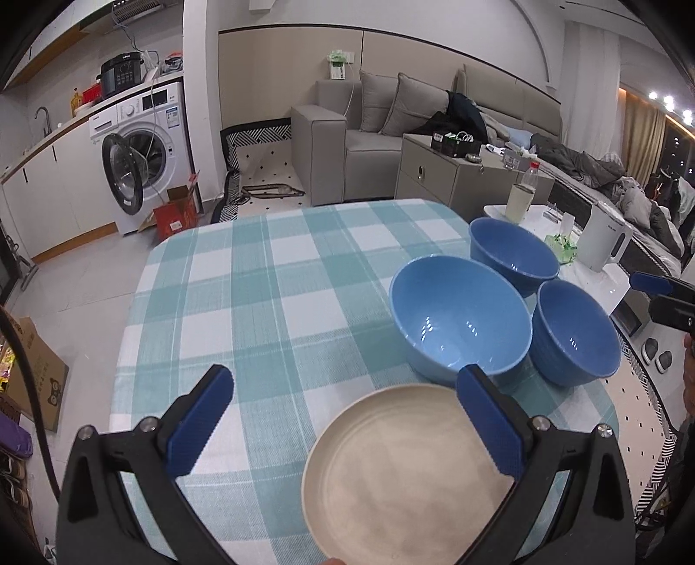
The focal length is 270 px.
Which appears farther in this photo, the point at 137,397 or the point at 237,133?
the point at 237,133

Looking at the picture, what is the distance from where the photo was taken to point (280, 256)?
440 mm

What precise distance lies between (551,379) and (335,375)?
0.29 m

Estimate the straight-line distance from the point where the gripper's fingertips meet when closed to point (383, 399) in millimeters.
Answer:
136

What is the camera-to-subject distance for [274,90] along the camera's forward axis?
1467 millimetres

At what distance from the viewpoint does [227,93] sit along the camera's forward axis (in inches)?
53.99

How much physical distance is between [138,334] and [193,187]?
1245 millimetres

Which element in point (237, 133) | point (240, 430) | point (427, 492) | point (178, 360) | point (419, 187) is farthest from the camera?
point (237, 133)

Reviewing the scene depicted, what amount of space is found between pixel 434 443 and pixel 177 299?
15.75 inches

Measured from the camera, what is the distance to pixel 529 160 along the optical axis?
856 mm

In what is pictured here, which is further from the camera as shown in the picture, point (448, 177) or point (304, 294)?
point (448, 177)

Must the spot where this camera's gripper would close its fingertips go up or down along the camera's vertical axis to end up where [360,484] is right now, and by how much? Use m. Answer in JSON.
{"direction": "down", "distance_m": 0.147}

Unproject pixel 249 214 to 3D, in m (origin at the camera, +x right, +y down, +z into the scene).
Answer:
(-0.554, -0.432, 1.426)

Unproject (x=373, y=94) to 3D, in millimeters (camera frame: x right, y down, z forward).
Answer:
(185, -1303, 1434)

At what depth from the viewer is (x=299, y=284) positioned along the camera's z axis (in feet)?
1.29

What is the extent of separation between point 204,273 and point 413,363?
352 mm

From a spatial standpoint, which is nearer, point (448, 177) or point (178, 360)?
point (178, 360)

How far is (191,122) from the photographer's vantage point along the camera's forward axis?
105.1 centimetres

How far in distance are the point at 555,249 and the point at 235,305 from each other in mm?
883

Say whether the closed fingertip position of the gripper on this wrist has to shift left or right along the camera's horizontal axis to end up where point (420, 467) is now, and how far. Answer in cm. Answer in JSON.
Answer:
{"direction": "right", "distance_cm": 7.4}

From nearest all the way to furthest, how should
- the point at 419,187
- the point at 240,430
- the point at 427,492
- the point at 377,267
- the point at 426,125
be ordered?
the point at 427,492, the point at 240,430, the point at 377,267, the point at 419,187, the point at 426,125

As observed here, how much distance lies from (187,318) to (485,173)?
40.77 inches

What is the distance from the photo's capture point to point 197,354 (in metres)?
0.29

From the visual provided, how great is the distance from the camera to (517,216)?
0.77 m

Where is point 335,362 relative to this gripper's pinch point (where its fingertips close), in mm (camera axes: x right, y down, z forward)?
(-12, 51, 173)

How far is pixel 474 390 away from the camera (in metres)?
0.09

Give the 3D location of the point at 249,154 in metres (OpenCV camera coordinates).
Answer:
(-0.733, -1.025, 1.753)
